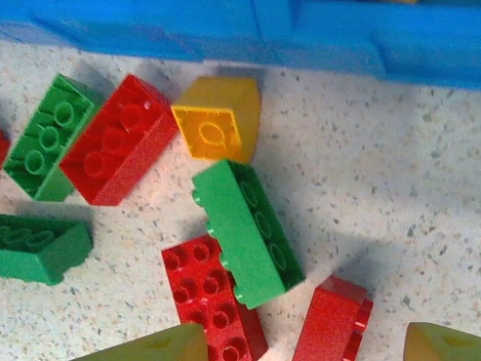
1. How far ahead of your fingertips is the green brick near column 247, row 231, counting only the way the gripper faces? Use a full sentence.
In the pointing direction, the distance still to close between the jaws and the green brick near column 247, row 231 is 71mm.
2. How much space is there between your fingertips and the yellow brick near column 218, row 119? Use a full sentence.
The gap from the gripper tips to the yellow brick near column 218, row 119 is around 121mm.
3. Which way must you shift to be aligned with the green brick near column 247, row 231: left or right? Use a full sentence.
Relative to my fingers, the green brick near column 247, row 231 is on my left.
